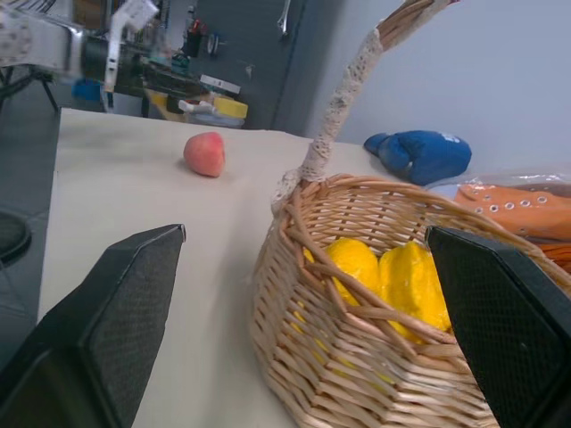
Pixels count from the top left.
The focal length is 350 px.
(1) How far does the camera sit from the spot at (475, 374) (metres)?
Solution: 0.075 m
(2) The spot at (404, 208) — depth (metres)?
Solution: 0.329 m
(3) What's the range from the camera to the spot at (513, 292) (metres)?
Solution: 0.065 m
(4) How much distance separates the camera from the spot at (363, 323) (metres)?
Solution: 0.158 m
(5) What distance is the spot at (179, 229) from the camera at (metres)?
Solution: 0.098 m
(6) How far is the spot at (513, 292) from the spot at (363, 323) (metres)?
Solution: 0.099 m
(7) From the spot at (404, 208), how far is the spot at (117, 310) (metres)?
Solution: 0.305 m
